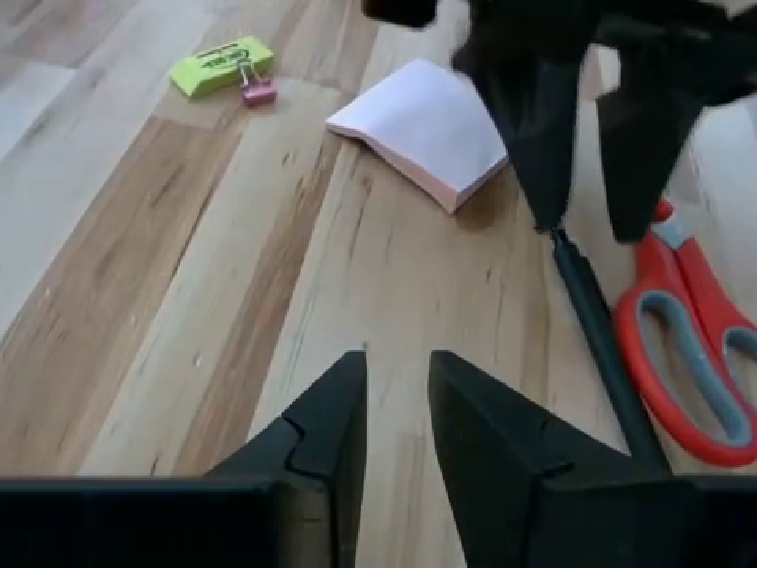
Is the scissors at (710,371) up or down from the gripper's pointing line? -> Down.
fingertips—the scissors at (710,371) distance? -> 0.142 meters.
